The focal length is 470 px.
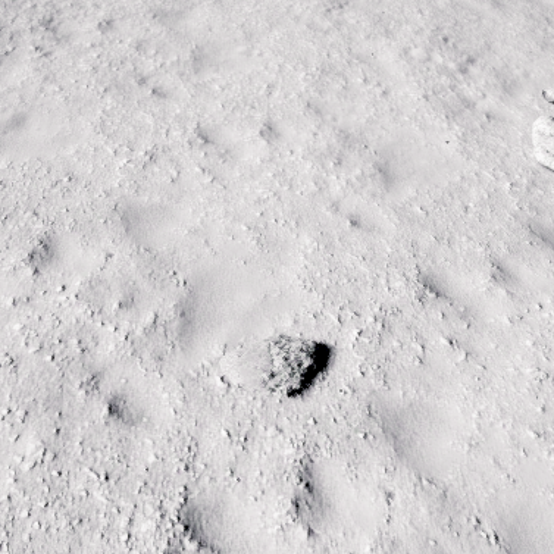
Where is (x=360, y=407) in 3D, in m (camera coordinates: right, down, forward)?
(0.89, 1.42, 5.02)

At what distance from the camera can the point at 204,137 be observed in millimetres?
7673

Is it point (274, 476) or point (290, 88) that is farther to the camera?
point (290, 88)

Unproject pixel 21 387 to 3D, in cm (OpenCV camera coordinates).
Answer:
(-258, 112, 449)

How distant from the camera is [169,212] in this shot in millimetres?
6471

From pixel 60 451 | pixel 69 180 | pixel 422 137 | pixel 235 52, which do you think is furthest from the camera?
pixel 235 52

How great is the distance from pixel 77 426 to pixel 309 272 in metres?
3.33

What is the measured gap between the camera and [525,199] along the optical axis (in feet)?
25.5

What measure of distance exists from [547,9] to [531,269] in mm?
9424

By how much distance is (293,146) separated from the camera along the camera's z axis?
787 centimetres

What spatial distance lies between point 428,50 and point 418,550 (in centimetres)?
976

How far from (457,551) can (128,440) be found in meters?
3.24

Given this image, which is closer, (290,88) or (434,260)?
(434,260)

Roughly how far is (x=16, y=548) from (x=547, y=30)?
14284 millimetres

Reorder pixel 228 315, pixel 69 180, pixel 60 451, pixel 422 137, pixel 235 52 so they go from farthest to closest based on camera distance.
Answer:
pixel 235 52, pixel 422 137, pixel 69 180, pixel 228 315, pixel 60 451

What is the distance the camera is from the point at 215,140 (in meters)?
7.67

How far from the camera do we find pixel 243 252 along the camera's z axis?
622cm

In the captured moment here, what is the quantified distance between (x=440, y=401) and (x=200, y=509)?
2830 mm

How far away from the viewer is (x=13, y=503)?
12.4 ft

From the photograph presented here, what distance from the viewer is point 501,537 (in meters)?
4.37

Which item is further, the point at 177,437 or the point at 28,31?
the point at 28,31

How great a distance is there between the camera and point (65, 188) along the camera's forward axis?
6439 mm

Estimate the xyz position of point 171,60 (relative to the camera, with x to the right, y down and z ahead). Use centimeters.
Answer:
(-198, -393, 894)
